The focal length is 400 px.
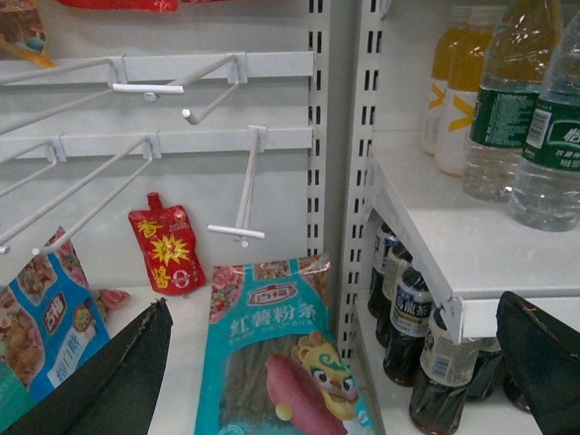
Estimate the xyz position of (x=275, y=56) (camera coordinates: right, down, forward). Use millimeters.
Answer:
(-18, -202, 505)

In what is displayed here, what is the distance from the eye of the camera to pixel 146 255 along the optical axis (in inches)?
25.27

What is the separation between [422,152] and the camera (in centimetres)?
56.6

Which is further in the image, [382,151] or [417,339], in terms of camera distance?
[382,151]

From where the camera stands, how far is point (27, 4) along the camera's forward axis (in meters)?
0.440

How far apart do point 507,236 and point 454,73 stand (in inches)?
7.93

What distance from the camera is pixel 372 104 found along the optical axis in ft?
1.880

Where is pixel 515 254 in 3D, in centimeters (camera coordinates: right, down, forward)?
(19.5, 3.2, 33.9)

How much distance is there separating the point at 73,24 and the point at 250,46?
21.3cm

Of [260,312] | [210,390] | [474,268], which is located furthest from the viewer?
[260,312]

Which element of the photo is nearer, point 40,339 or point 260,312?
point 40,339

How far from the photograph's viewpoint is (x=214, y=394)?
1.542 feet

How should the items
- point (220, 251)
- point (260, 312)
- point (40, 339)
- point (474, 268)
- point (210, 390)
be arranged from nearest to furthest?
1. point (474, 268)
2. point (40, 339)
3. point (210, 390)
4. point (260, 312)
5. point (220, 251)

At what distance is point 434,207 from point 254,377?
288 millimetres

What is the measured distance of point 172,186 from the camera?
607 millimetres

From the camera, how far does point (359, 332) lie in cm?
68.4

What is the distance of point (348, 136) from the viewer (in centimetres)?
61.5

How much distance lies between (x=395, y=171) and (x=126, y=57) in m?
0.363

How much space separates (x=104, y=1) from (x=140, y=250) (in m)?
0.363

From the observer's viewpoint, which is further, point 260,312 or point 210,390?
point 260,312

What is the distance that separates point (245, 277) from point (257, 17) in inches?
15.30

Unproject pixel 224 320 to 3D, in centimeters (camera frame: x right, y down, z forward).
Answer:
(-9.6, 15.4, 58.5)

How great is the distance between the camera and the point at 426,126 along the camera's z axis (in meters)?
0.544
